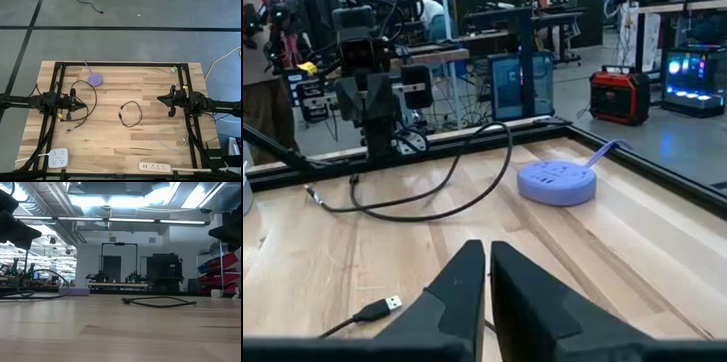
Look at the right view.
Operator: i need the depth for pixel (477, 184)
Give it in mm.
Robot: Maybe 624 mm.
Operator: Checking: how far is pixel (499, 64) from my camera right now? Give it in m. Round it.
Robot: The depth is 2.98 m.
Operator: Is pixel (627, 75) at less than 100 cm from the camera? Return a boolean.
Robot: false
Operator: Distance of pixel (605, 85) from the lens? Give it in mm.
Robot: I'd estimate 3201 mm.
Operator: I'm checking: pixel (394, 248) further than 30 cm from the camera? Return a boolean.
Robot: true
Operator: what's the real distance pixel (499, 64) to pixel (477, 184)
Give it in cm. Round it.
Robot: 252 cm
